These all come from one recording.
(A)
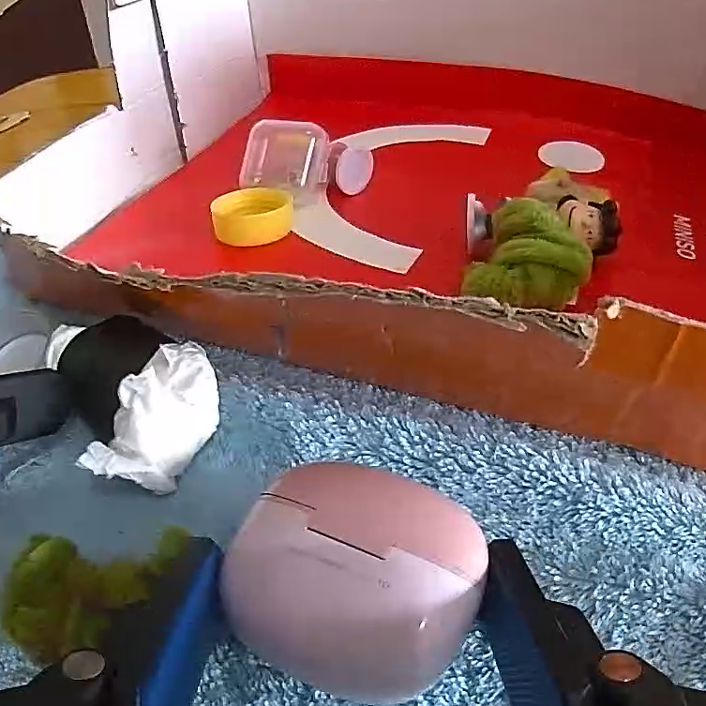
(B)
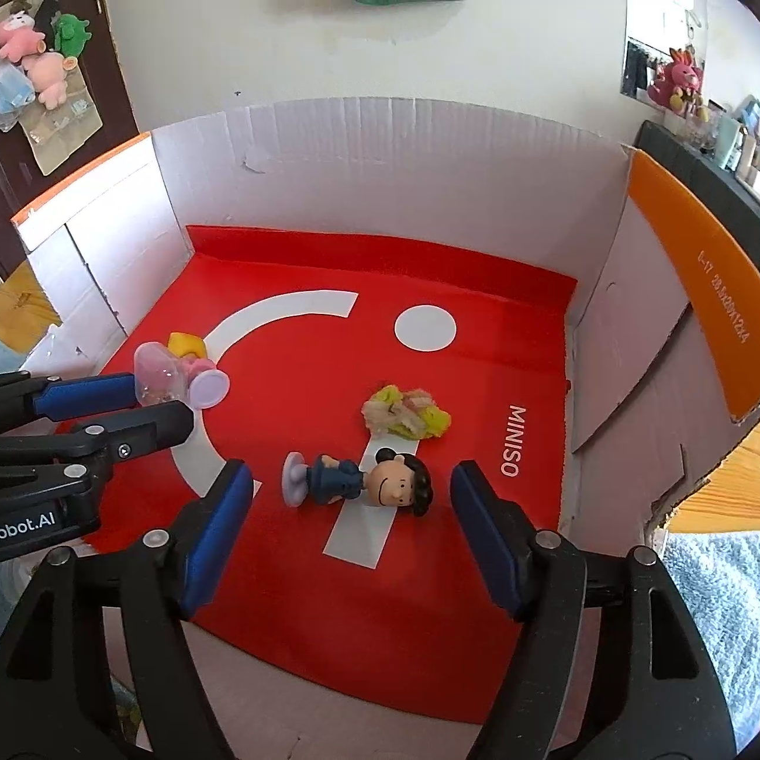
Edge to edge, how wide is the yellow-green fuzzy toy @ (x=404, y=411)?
20 millimetres.
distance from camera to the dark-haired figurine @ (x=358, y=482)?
125 millimetres.
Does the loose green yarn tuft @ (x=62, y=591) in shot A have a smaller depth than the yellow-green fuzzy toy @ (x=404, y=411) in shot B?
Yes.
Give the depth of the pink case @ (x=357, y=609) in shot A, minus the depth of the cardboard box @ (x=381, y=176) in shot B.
-70 millimetres.
